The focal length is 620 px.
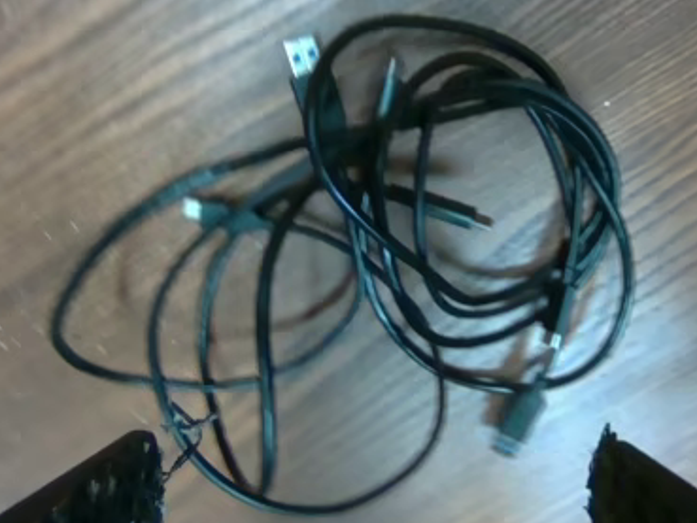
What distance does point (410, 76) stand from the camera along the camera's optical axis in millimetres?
244

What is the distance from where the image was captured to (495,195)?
0.857 ft

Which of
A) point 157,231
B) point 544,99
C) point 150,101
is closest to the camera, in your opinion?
point 544,99

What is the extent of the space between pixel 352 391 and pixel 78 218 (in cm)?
14.7

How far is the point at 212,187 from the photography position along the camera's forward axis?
264mm

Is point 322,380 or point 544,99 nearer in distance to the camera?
point 544,99

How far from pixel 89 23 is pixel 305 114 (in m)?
0.089

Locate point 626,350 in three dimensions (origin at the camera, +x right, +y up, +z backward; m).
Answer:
(0.134, -0.043, -0.288)

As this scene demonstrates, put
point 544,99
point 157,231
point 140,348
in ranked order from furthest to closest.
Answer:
1. point 140,348
2. point 157,231
3. point 544,99

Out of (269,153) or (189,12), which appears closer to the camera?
(189,12)

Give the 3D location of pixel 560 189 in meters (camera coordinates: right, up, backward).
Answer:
(0.091, 0.031, -0.260)

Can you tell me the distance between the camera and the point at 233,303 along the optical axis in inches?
11.20

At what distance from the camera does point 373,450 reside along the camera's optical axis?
31.4cm

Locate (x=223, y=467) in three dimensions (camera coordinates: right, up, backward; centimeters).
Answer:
(-6.3, -10.5, -32.1)

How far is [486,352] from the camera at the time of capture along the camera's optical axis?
0.954 feet

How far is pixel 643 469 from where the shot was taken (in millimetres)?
79

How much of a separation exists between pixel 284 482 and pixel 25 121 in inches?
8.23

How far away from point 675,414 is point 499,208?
0.482 ft

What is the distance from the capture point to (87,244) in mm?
275

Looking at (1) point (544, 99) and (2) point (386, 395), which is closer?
(1) point (544, 99)

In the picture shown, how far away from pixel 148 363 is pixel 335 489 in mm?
116

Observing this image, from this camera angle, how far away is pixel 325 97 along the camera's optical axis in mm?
245

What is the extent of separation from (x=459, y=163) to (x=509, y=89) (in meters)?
0.038
